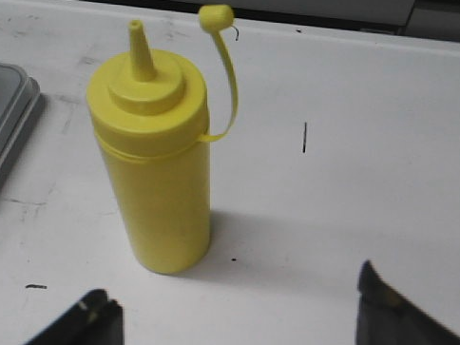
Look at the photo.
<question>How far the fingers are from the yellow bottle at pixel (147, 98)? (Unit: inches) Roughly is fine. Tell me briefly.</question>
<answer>The yellow bottle at pixel (147, 98) sits 5 in from the gripper's fingertips.</answer>
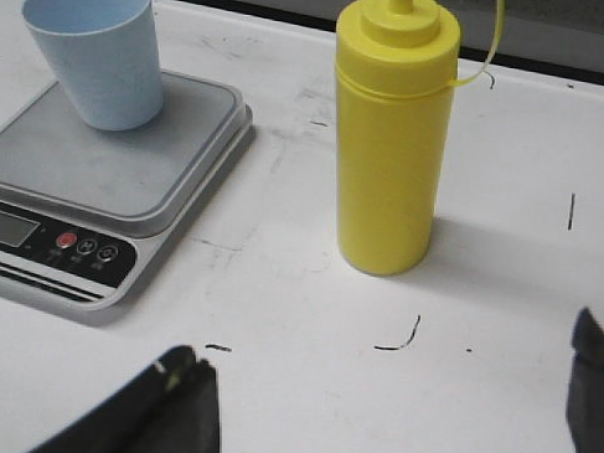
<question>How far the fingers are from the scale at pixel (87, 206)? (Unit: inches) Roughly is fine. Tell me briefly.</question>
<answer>The scale at pixel (87, 206) sits 13 in from the gripper's fingertips.</answer>
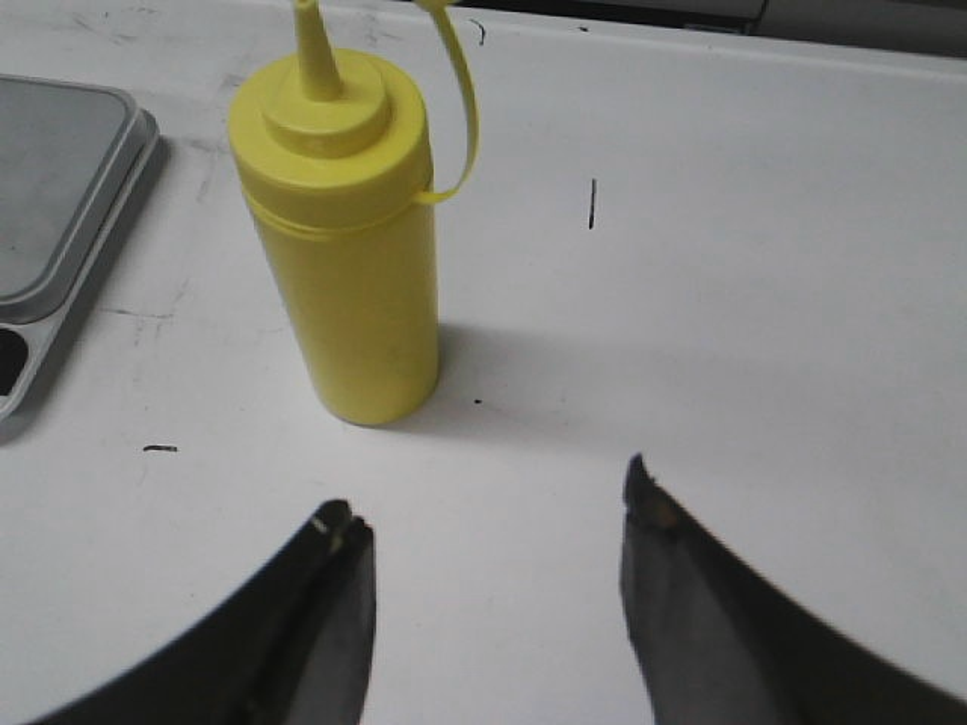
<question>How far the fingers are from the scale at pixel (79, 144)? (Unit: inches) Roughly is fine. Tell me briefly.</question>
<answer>The scale at pixel (79, 144) sits 15 in from the gripper's fingertips.</answer>
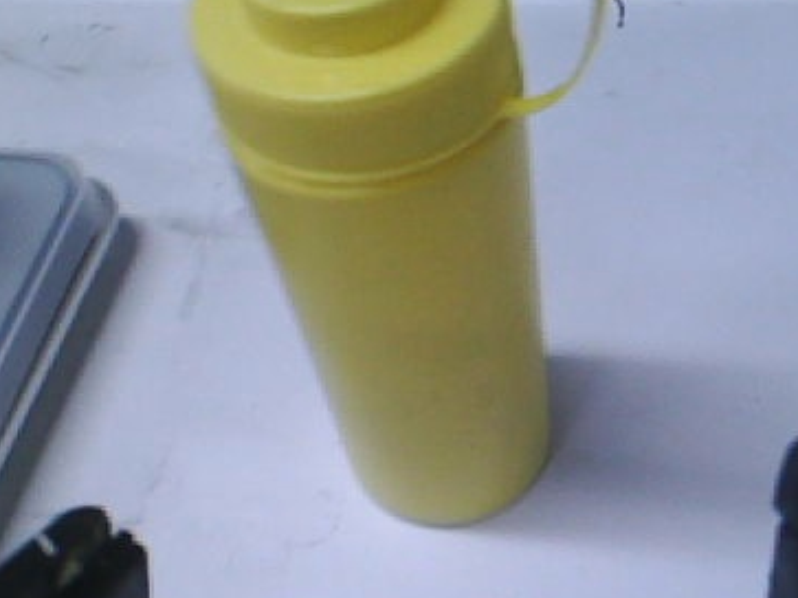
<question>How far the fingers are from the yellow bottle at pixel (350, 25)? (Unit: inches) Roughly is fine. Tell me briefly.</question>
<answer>The yellow bottle at pixel (350, 25) sits 4 in from the gripper's fingertips.</answer>
